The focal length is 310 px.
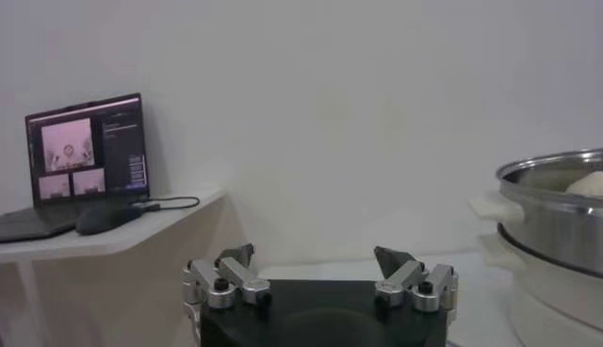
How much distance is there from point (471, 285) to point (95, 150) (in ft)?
2.94

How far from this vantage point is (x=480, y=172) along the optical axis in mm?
635

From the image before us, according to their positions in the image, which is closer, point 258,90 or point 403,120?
point 403,120

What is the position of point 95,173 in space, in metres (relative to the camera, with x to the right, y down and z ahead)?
(-0.532, -0.005, 0.787)

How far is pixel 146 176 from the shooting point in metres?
0.76

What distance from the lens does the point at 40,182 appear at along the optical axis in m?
0.83

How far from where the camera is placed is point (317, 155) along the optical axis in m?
0.70

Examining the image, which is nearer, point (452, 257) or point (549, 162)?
point (549, 162)

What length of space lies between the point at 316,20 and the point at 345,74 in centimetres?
13.1

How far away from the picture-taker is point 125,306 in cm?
85.9

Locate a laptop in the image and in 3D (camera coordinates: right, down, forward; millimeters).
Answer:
(85, 156), at (-563, -48, 794)

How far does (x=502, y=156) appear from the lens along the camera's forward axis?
0.62 meters

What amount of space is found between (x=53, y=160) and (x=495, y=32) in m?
1.09

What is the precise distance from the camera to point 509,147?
618 millimetres

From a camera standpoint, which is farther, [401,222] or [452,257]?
[401,222]

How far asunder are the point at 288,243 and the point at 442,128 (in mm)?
428

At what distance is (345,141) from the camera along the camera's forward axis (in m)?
0.68

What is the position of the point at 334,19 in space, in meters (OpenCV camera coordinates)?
(0.068, -0.329, 0.653)
